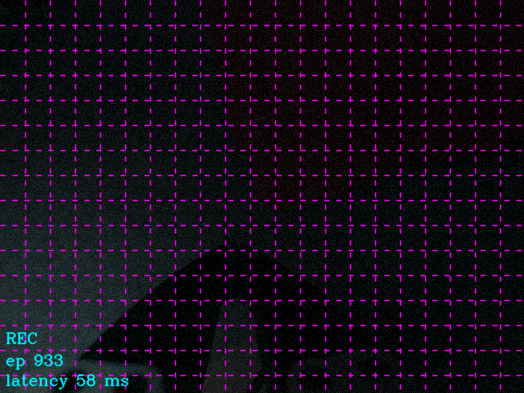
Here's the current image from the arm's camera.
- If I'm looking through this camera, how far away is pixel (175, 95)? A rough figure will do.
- 22 centimeters.
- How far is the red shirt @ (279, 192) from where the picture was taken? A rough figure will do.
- 20 centimeters.
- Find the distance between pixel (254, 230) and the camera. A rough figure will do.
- 22 centimeters.
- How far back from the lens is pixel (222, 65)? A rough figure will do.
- 20 centimeters.
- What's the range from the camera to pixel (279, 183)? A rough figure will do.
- 20 centimeters.
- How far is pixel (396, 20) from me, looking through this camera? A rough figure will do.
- 19 centimeters.
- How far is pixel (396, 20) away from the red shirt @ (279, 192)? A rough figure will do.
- 10 centimeters.
